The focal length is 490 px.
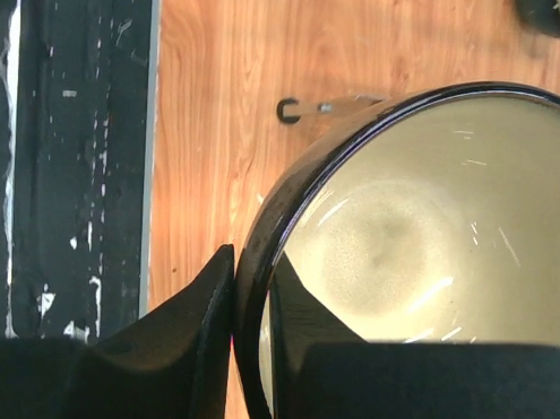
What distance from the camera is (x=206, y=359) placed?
0.217 ft

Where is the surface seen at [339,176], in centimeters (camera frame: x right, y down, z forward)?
(1.9, -1.1, 15.8)

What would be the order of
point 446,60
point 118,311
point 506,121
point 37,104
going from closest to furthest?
point 506,121 → point 37,104 → point 118,311 → point 446,60

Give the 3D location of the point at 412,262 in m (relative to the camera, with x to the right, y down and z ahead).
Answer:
(0.049, 0.020, 0.183)

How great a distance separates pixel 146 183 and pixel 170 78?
83 millimetres

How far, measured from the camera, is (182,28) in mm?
372

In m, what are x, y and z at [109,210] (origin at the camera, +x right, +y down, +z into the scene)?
(-0.126, 0.001, 0.357)

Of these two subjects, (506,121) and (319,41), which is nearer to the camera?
(506,121)

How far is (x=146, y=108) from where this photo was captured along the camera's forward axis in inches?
14.31

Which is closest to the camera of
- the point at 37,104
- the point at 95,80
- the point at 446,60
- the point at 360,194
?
the point at 360,194

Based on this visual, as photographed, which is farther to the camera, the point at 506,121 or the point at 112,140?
the point at 112,140

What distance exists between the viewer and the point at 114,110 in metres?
0.350

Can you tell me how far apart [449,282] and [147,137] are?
259 mm

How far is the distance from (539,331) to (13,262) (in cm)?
30.6

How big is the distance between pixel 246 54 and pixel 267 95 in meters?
0.040

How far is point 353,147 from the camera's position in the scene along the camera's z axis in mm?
111

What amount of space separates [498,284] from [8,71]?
12.04 inches

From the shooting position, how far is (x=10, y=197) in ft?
1.034

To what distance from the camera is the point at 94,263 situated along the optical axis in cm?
35.4

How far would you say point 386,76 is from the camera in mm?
505

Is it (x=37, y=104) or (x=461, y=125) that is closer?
(x=461, y=125)

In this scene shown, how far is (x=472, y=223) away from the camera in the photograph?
0.574ft

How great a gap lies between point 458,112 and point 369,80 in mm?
372
